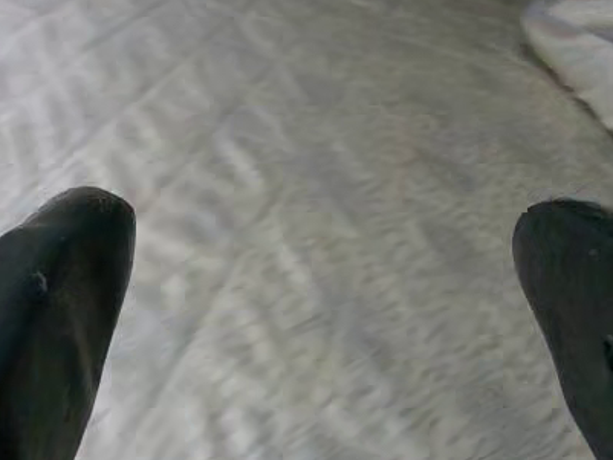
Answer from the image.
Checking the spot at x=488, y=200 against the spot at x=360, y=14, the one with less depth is the spot at x=488, y=200.
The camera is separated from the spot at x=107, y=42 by twenty-nine inches.
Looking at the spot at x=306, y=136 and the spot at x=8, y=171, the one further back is the spot at x=306, y=136.
